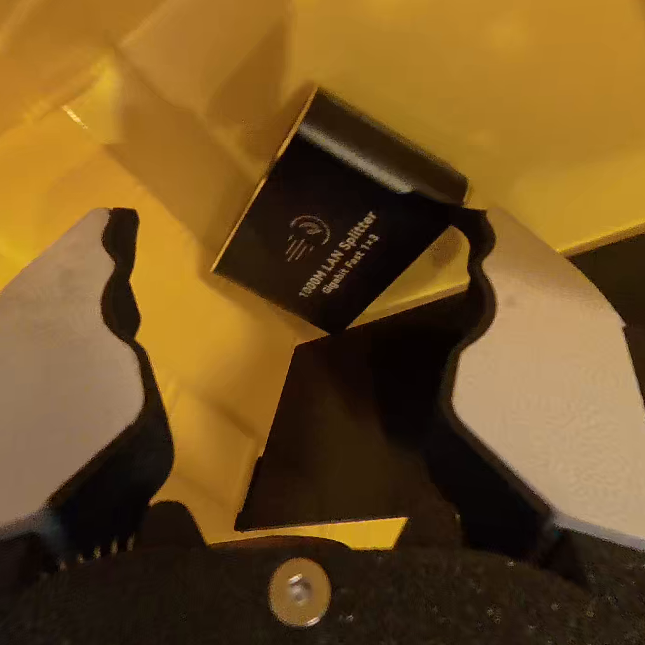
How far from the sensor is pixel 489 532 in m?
0.072

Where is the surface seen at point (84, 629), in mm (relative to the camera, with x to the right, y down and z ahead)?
(-22, 27, 51)

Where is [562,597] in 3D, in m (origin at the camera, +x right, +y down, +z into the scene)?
(0.023, 0.025, 0.055)

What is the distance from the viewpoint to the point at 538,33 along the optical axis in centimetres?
11.6

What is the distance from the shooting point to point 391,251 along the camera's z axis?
0.511 ft

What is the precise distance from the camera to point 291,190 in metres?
0.142

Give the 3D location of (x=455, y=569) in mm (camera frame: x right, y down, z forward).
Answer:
(13, 23, 56)

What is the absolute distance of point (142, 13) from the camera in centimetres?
11.5

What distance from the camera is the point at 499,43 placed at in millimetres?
119

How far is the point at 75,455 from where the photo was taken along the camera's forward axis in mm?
68

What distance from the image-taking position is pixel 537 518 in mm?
66

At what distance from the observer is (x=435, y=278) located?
98 mm
